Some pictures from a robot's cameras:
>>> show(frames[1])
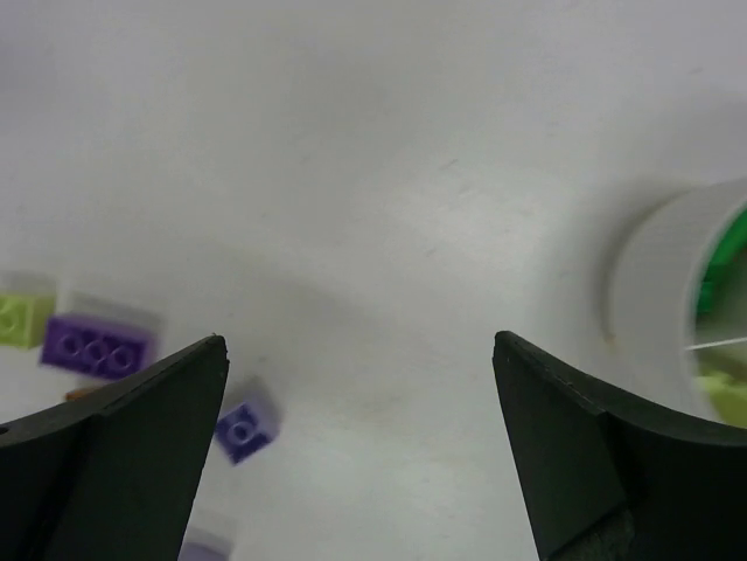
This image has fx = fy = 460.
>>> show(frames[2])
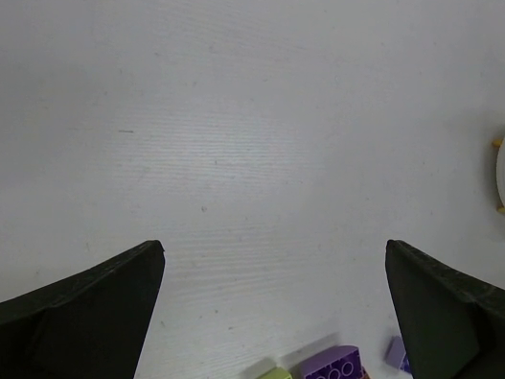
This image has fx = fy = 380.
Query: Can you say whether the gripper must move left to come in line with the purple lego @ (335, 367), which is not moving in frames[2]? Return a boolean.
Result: false
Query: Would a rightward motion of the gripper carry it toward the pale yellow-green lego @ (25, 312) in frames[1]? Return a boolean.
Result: false
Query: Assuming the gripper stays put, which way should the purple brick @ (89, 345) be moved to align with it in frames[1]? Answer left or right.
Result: right
